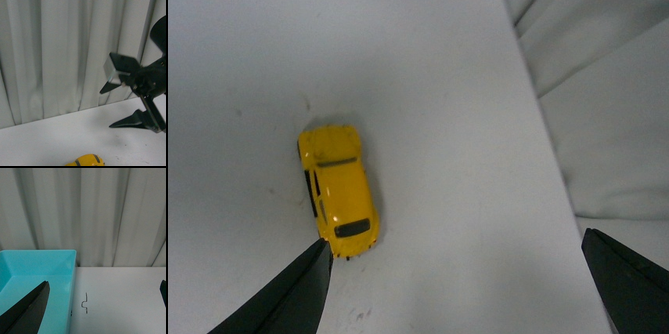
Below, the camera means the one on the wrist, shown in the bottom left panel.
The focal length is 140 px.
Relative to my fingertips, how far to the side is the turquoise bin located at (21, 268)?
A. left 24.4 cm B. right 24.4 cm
A
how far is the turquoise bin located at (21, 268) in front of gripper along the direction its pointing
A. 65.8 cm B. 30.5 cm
B
